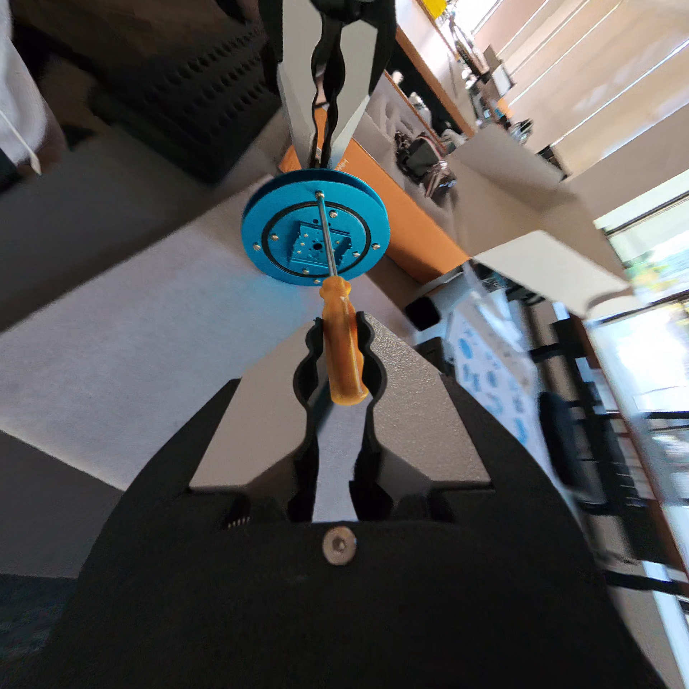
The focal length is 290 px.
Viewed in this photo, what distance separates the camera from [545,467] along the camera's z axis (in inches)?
19.80

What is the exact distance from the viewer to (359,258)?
252 millimetres

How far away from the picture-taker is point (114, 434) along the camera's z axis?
0.159 meters

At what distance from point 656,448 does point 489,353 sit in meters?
1.284

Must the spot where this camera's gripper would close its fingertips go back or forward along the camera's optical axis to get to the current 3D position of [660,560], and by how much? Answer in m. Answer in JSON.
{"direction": "forward", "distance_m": 0.702}

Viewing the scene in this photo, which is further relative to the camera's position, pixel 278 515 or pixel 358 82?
pixel 358 82

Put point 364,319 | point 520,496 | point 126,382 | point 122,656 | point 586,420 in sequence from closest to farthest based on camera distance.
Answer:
point 122,656
point 520,496
point 364,319
point 126,382
point 586,420

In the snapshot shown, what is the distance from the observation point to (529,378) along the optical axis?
2.102ft

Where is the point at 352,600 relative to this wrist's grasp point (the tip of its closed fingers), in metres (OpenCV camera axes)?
(0.003, 0.052, -0.109)

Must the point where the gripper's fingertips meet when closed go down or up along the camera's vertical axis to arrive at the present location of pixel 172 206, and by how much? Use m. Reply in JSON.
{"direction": "up", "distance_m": 0.101}

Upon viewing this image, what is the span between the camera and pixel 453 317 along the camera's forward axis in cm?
52.2

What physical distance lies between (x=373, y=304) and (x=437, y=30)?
8.360ft

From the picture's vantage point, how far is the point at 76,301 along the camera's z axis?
0.563 ft

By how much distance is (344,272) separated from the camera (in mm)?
265

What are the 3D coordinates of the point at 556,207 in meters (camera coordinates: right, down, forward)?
(0.501, -0.323, 0.682)

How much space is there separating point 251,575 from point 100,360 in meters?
0.177

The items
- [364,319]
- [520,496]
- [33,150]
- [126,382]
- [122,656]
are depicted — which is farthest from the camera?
[33,150]

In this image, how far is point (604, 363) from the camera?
1133 mm

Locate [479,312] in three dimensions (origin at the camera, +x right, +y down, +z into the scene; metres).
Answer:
(0.275, -0.065, 0.589)

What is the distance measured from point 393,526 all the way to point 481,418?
0.042 m

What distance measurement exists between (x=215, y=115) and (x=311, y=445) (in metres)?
0.348

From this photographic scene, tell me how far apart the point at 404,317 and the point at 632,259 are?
4397 mm

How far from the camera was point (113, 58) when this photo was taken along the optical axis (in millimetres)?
354

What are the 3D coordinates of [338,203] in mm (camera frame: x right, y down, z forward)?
(-4, -100, 206)

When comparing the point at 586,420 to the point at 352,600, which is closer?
the point at 352,600

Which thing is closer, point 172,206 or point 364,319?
point 364,319

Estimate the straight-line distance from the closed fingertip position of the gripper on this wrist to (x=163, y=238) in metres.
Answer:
0.169
